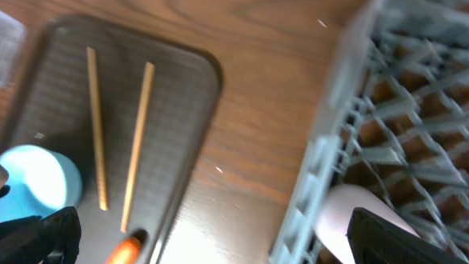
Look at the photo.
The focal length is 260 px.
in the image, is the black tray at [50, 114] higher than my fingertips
yes
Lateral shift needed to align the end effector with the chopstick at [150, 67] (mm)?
100 to the left
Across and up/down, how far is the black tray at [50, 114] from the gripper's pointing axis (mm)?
262 to the left and 66 down
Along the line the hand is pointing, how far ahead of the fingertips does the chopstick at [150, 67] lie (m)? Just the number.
0.311
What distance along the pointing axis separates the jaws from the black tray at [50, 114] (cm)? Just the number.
30.2
